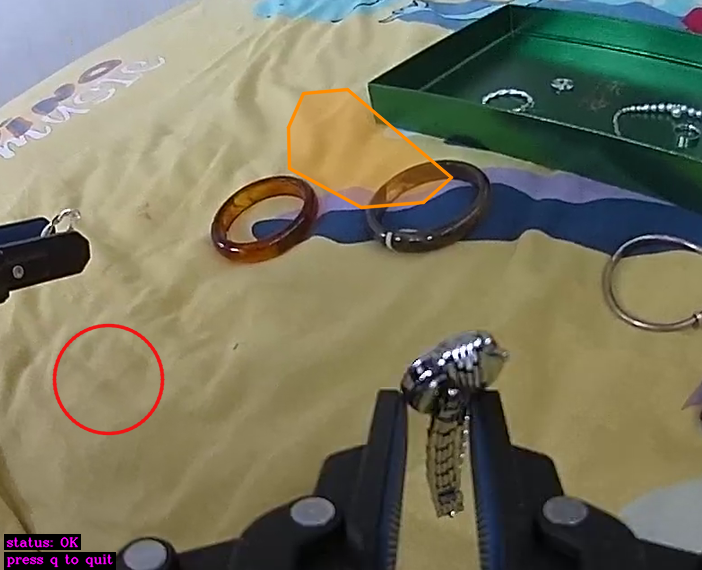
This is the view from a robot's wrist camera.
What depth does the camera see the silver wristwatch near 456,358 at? 11.1 centimeters
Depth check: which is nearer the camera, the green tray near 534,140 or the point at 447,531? The point at 447,531
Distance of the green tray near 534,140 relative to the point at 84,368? 31.7 centimeters
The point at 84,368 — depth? 31.0 centimeters
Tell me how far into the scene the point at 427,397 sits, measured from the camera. 11.0 centimeters
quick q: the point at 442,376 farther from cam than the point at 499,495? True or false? True
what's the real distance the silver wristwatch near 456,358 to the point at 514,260 18.2 centimeters
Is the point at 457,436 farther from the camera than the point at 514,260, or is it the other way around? The point at 514,260
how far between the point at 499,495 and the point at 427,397 3.4 centimeters
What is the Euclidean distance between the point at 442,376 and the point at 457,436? 1.5 centimeters
